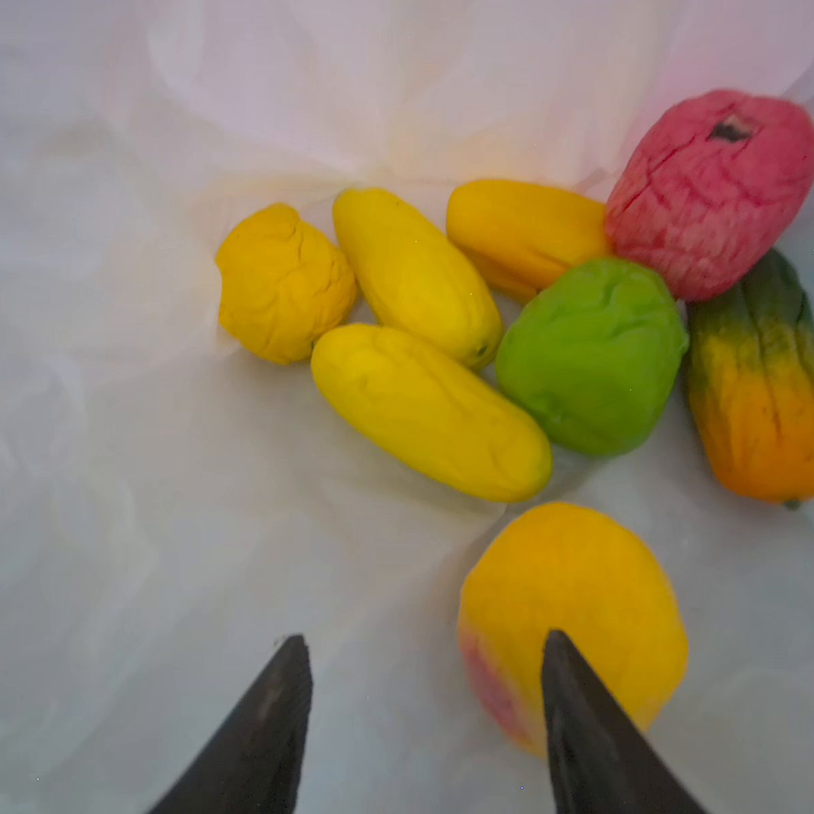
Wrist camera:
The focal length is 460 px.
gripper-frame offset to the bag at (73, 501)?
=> It's 17.1 cm left, 5.4 cm down and 11.6 cm forward in the gripper's frame.
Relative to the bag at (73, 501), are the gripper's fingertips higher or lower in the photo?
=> The gripper's fingertips are lower in the photo.
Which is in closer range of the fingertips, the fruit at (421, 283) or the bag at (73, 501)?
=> It's the fruit.
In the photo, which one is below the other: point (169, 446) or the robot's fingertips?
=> The robot's fingertips appear below point (169, 446) in the photo.
